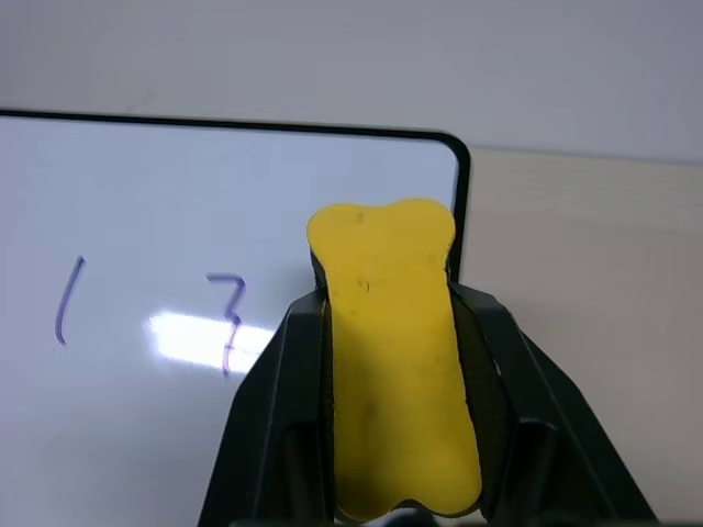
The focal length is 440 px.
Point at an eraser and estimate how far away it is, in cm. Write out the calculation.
Location: (392, 352)
Endpoints: (378, 206), (409, 498)
Size in the image = √((409 - 378)² + (498 - 206)²) = 294 px
Real size ≈ 6.4 cm
Distance from the camera = focal length × real size / size in the image = 440 × 6.4 / 294 = 9.6 cm
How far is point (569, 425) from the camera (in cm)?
6.3
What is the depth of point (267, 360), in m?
0.075
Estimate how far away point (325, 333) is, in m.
0.087
